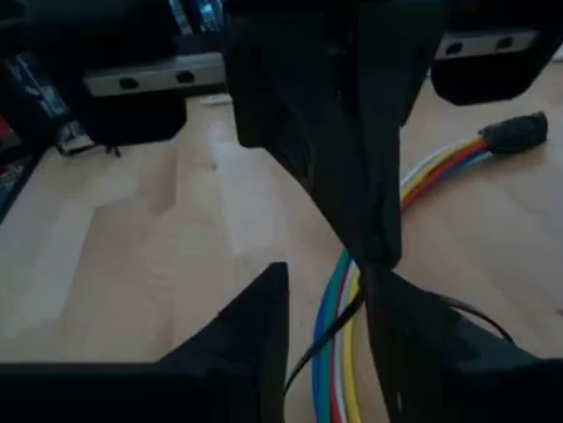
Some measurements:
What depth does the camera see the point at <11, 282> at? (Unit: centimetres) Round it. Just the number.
34
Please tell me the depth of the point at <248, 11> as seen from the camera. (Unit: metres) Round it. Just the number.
0.14
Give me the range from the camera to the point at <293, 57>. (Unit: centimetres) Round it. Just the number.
14
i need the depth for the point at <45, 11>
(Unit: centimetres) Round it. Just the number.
14
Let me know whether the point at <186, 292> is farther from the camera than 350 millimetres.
no
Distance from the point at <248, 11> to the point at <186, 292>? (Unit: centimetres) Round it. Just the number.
18
